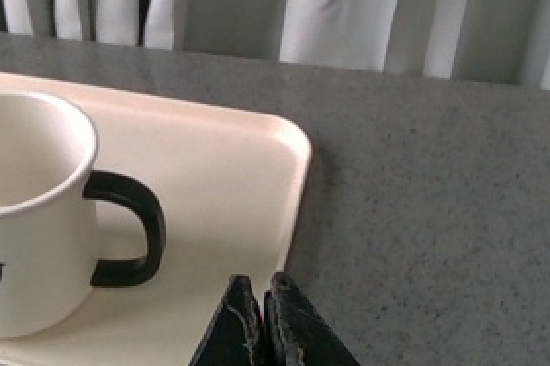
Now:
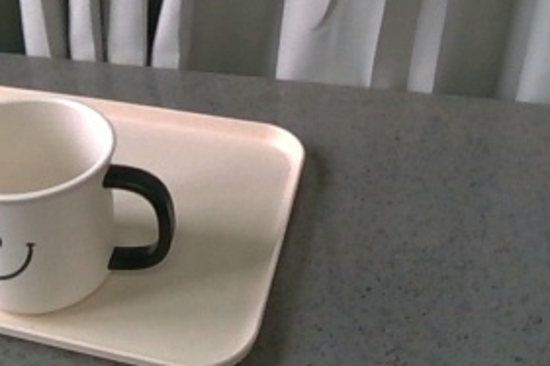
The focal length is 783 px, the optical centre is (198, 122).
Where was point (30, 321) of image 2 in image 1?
[1, 347]
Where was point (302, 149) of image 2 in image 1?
[308, 144]
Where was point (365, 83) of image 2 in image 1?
[377, 67]
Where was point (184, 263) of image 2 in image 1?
[178, 276]
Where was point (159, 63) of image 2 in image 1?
[152, 43]
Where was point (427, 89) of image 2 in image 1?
[445, 74]
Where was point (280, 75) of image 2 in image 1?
[285, 57]
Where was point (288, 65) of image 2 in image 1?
[293, 46]
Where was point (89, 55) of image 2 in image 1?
[75, 33]
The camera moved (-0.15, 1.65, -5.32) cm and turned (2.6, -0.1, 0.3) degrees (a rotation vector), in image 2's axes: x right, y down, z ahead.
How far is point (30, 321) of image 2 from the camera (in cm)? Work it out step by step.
In image 1: (1, 347)
Lens distortion: small
With the camera's turn undone = (1, 347) rotated by (-2.6, 0.1, -0.3) degrees = (1, 387)
Shift in y = 387 − 321 = 66 px
Pixels from centre = 387 − 122 = 265 px
Depth = (focal length × move down − pixels from centre × move ahead) / shift = (783 × 1.65 − 265 × (-5.32)) / 66 = (1291.95 − (-1409.8)) / 66 = 2701.75 / 66 = 40.9 cm
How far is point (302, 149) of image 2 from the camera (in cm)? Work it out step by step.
In image 1: (308, 144)
Lens distortion: small
With the camera's turn undone = (308, 144) rotated by (-2.6, 0.1, -0.3) degrees = (310, 179)
Shift in y = 179 − 149 = 30 px
Pixels from centre = 179 − 122 = 57 px
Depth = (focal length × move down − pixels from centre × move ahead) / shift = (783 × 1.65 − 57 × (-5.32)) / 30 = (1291.95 − (-303.24)) / 30 = 1595.19 / 30 = 53.2 cm
